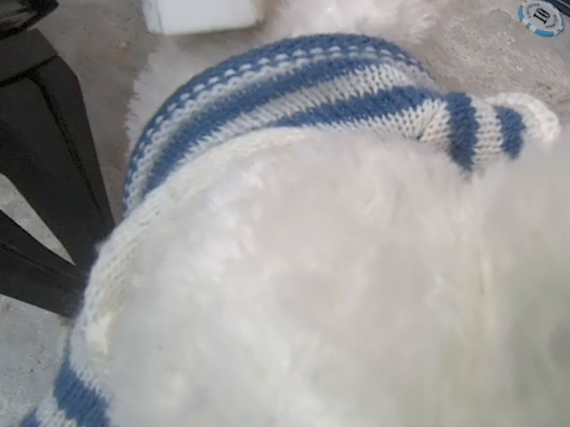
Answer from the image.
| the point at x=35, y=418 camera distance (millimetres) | 135 |
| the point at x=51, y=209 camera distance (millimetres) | 173 |
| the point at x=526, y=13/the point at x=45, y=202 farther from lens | point at x=526, y=13 |
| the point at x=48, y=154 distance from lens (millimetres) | 168 |
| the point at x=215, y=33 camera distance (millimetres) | 144 |
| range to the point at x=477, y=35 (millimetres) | 384 |
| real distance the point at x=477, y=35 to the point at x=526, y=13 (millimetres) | 56 |
